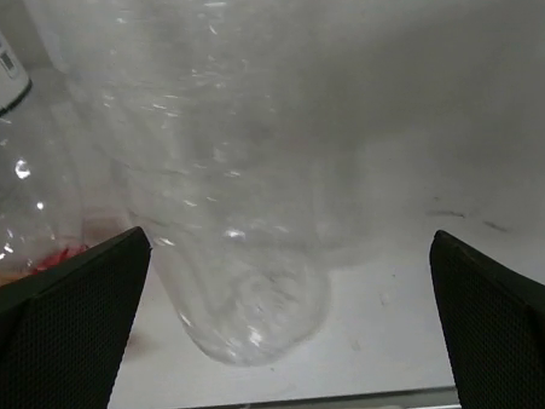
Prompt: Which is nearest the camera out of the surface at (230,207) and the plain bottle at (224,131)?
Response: The plain bottle at (224,131).

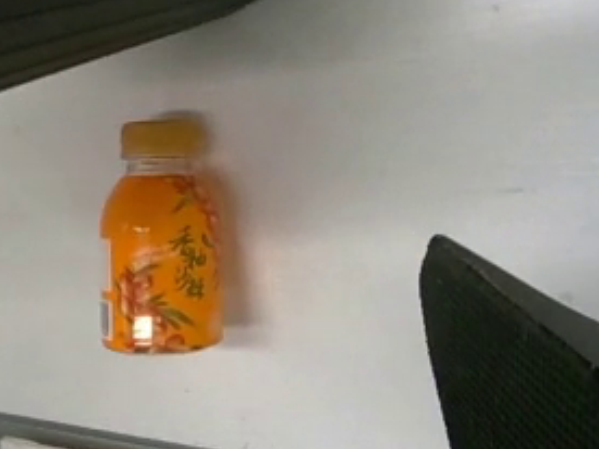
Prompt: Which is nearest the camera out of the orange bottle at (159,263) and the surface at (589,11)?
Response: The surface at (589,11).

